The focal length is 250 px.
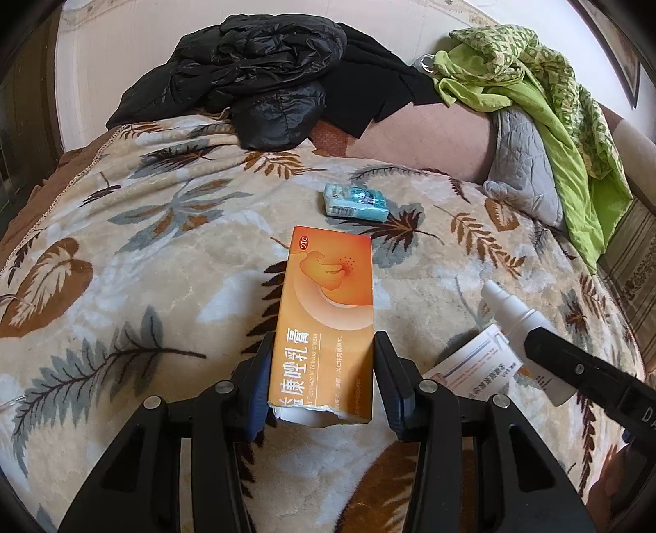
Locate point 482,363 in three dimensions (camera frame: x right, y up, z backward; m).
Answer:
(0.125, -0.072, -0.165)

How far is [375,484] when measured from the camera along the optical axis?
0.114m

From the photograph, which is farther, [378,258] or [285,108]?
[285,108]

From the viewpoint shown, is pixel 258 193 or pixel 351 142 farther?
pixel 351 142

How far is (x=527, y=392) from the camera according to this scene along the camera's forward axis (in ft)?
0.557

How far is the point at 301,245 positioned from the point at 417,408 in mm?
97

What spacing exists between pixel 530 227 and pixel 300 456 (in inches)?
24.42

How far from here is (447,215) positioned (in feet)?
1.179

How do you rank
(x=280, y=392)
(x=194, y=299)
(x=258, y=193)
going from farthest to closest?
(x=258, y=193) > (x=194, y=299) > (x=280, y=392)

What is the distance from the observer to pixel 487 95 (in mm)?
429

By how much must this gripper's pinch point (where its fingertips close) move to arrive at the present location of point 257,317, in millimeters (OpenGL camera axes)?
(-51, 2, -52)

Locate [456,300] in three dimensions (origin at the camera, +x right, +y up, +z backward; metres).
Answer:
(0.133, -0.028, -0.234)

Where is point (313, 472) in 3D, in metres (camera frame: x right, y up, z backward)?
(-0.008, -0.119, -0.116)

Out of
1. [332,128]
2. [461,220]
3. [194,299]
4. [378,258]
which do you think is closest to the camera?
[194,299]

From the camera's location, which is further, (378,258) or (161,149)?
(161,149)

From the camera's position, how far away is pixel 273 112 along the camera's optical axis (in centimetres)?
36.1

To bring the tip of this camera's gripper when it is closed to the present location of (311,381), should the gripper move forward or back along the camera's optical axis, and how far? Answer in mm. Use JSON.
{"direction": "back", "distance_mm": 34}

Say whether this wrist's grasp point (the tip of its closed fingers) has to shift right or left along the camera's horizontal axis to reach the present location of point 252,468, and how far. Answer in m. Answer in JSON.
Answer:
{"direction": "left", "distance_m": 0.043}

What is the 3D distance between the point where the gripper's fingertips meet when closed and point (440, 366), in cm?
9.9

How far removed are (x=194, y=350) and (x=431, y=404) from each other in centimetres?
14.6

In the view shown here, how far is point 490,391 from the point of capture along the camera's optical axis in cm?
14.9

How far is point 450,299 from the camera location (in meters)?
0.234

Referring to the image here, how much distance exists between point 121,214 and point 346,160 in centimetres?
38.3

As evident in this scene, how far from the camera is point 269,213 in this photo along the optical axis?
0.266 m

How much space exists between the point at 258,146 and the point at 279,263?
257mm

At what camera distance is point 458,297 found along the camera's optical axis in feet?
0.778

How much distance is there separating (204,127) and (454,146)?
0.549 metres
